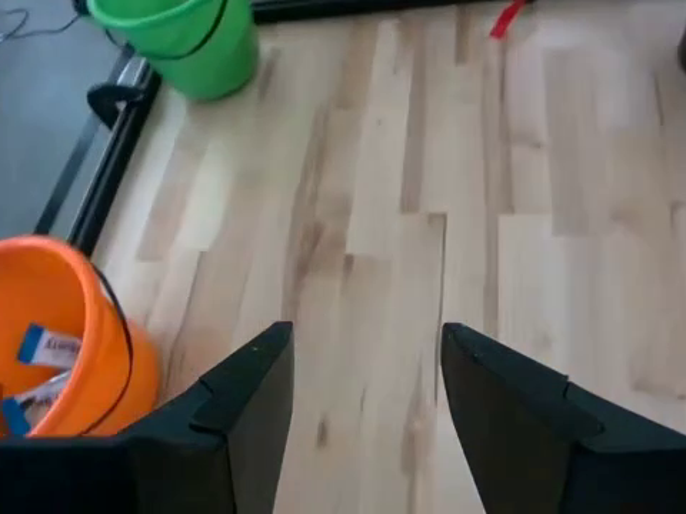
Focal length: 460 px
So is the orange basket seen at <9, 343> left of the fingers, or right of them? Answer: left
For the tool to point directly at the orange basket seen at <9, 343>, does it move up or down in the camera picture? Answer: down
